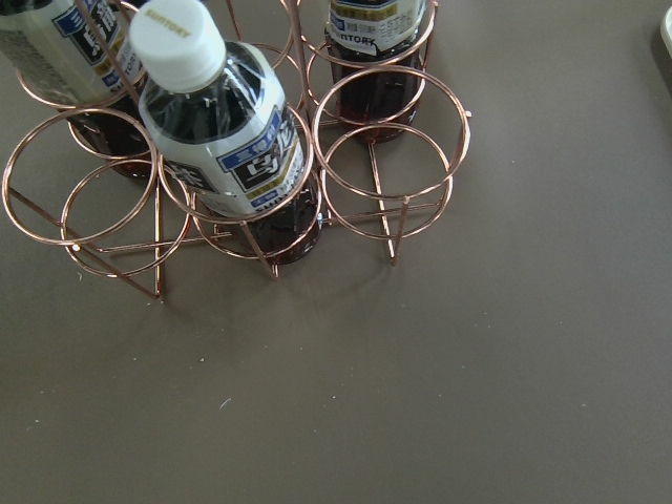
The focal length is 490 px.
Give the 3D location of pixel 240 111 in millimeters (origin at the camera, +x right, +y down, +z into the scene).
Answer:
(-39, -58, 199)

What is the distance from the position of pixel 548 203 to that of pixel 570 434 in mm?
168

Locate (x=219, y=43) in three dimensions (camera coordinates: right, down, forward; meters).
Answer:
(-0.043, -0.079, 0.182)

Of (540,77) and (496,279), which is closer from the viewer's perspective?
(496,279)

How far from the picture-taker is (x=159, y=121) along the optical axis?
202 mm

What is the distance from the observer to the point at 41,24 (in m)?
0.235

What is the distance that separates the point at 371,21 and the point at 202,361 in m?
0.250

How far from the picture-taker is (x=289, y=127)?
232 mm

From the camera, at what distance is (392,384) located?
338 mm

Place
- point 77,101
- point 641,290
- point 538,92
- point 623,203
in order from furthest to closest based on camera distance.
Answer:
point 538,92, point 623,203, point 641,290, point 77,101

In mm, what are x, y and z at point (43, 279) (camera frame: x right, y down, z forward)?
(-225, 19, 375)

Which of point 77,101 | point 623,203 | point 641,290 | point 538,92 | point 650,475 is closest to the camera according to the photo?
point 77,101

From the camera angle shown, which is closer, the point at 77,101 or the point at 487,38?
the point at 77,101

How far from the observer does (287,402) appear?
1.106ft

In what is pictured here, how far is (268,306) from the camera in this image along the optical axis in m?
0.361

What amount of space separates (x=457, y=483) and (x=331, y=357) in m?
0.115

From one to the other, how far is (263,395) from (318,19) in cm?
33.3

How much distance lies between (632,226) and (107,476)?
1.364 feet

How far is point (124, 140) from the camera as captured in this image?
1.098 ft

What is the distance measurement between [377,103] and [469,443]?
24.2 centimetres

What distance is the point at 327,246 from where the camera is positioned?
0.374 meters

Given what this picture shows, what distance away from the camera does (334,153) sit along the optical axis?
401 mm

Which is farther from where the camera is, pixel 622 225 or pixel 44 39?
pixel 622 225
